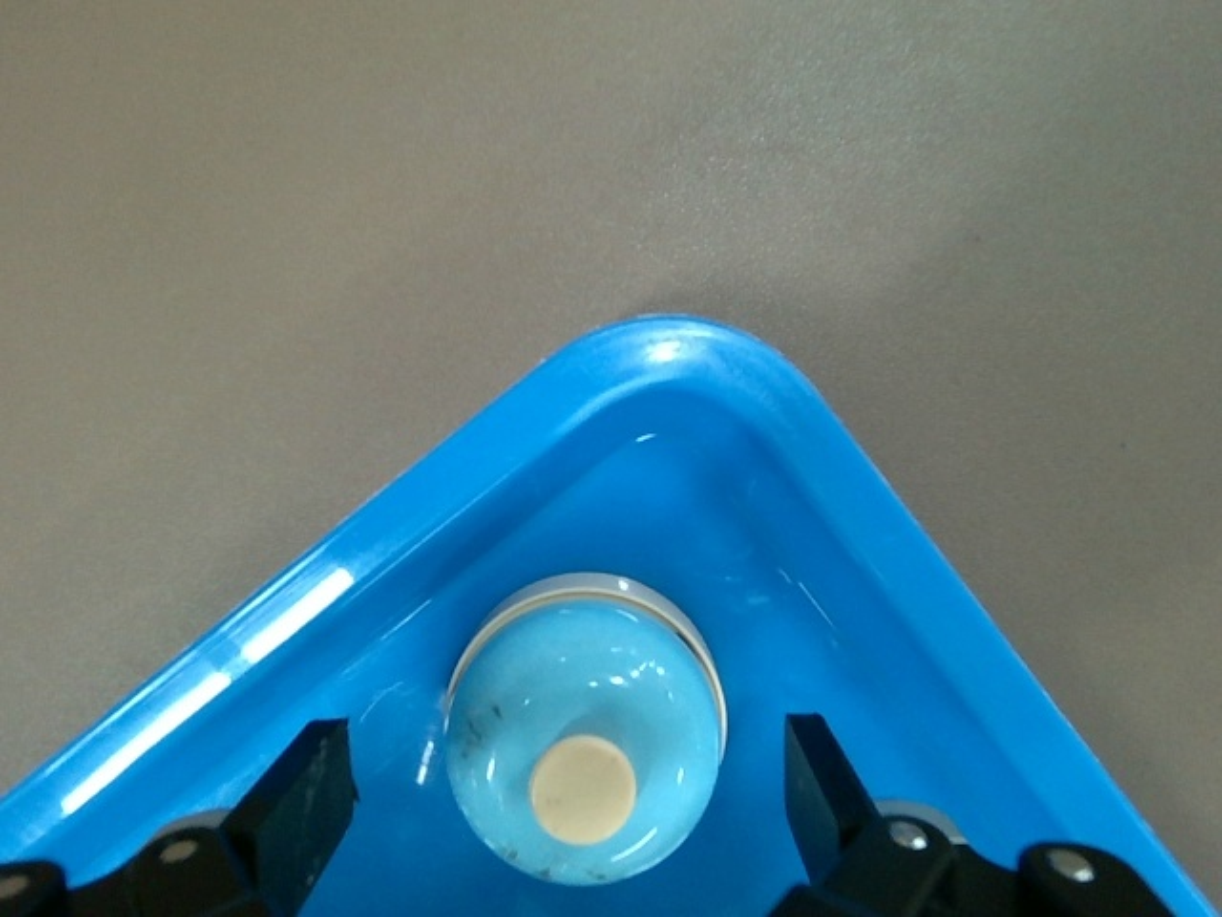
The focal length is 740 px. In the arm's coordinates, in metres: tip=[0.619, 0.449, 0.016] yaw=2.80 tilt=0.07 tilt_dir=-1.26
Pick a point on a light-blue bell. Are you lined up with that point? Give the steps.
Light-blue bell: pixel (583, 755)
Spot straight below the gripper: (566, 730)
Error right in the image ~ 0.006 m
Error up in the image ~ 0.007 m (measured parallel to the ground, though from here the point appears below the landing spot)
Image right, in the arm's axes = (cos(yaw), sin(yaw)) = (cos(2.80), sin(2.80)) = (-0.942, 0.335)
Image up, in the arm's axes = (-sin(yaw), cos(yaw)) = (-0.335, -0.942)
Move = error right * image right + error up * image up = 0.006 * (-0.942, 0.335) + 0.007 * (-0.335, -0.942) = (-0.008, -0.005) m
Target = tip + move = (0.619, 0.449) + (-0.008, -0.005) = (0.611, 0.444) m
Length of the move = sqrt((-0.008)**2 + (-0.005)**2) = 0.009 m
Lined up (within 0.02 m)? 0.009 < 0.02, so yes
